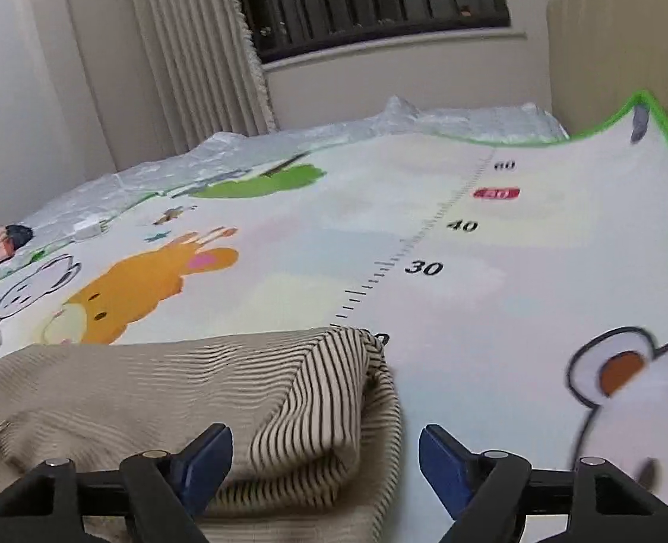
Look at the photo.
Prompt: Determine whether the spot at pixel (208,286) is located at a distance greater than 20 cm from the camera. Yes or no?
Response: Yes.

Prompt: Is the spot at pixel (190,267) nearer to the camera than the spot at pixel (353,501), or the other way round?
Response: The spot at pixel (353,501).

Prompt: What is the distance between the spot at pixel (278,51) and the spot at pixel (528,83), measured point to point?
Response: 124.2 cm.

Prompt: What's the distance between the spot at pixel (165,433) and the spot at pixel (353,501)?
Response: 10.6 cm.

